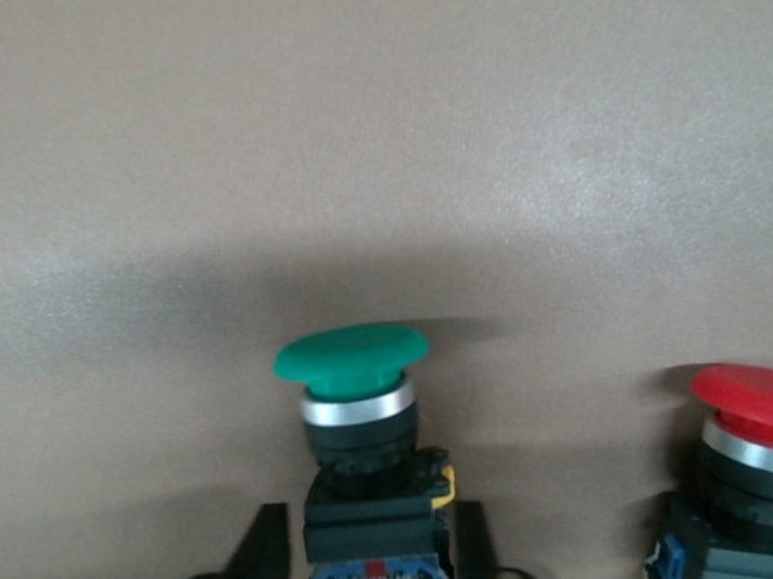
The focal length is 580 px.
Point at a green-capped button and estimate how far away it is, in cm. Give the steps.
Position in the image: (356, 362)
Endpoints: (281, 377), (428, 348)
Apparent size = √((428 - 281)² + (377 - 348)²) = 150 px
Actual size ≈ 3.6 cm
Depth = focal length × actual size / apparent size = 580 × 3.6 / 150 = 13.9 cm
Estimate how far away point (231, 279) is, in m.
0.161
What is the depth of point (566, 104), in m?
0.147
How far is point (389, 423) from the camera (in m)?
0.136
